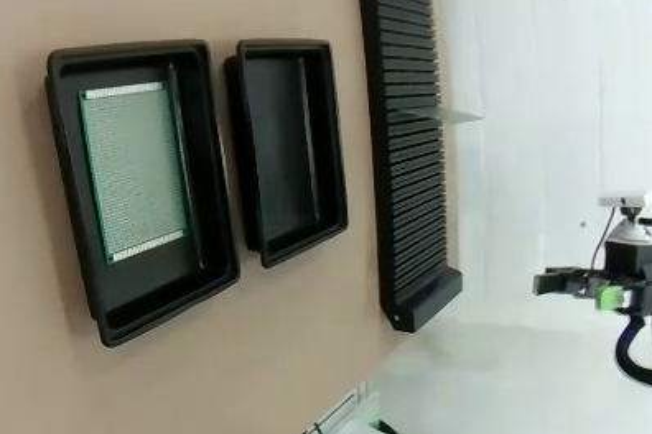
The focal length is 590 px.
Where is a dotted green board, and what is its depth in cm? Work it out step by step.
Location: (129, 120)
Endpoints: (123, 86), (150, 248)
Size in pixels = sqrt((150 - 123)^2 + (248 - 86)^2) = 164 px
Physical size ≈ 11.8 cm
Depth = focal length * physical size / size in pixels = 590 * 11.8 / 164 = 42.5 cm
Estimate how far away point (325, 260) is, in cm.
61.6
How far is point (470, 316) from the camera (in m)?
1.897
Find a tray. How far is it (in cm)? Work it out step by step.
Location: (279, 79)
Endpoints: (275, 40), (301, 251)
Size in pixels = sqrt((301 - 275)^2 + (251 - 40)^2) = 213 px
Physical size ≈ 18.8 cm
Depth = focal length * physical size / size in pixels = 590 * 18.8 / 213 = 52.1 cm
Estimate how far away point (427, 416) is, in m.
2.084
